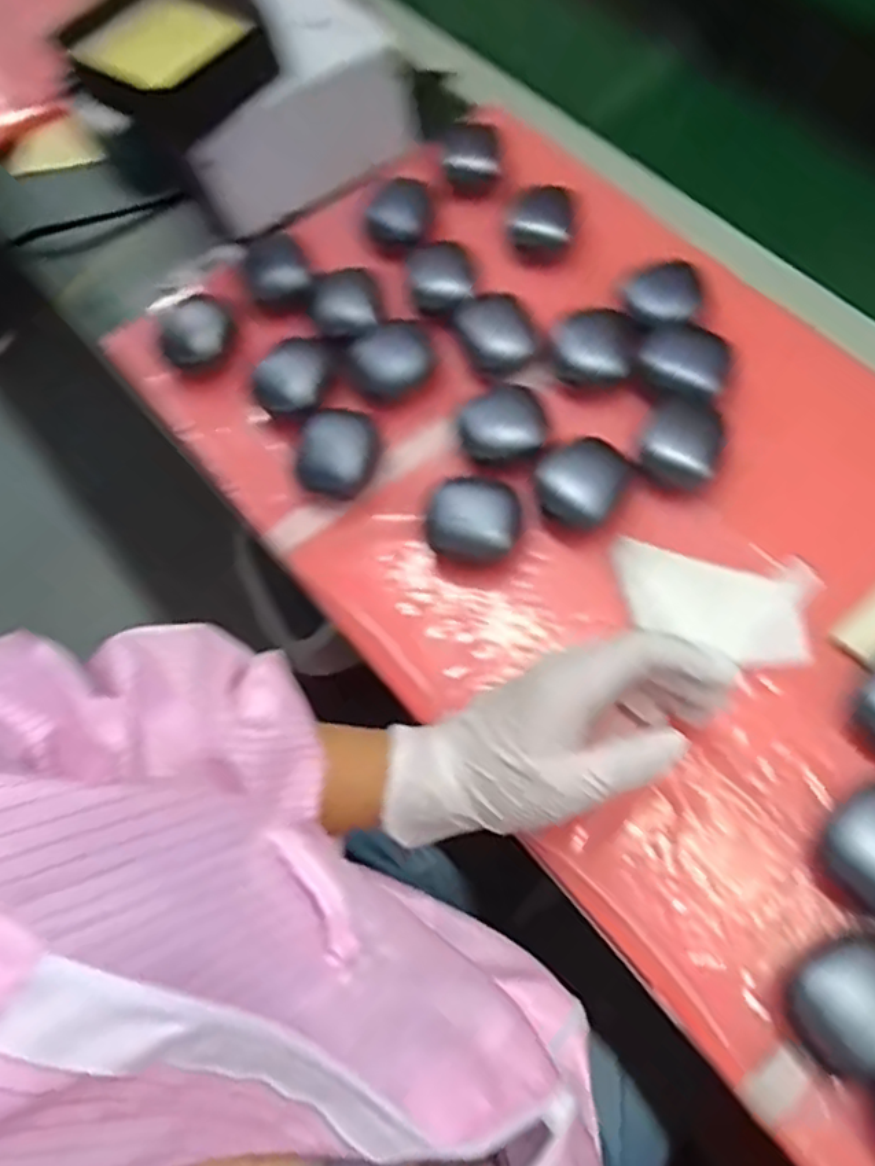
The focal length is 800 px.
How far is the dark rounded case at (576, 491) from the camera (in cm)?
45.8
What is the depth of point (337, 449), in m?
0.461
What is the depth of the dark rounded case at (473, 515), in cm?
44.9
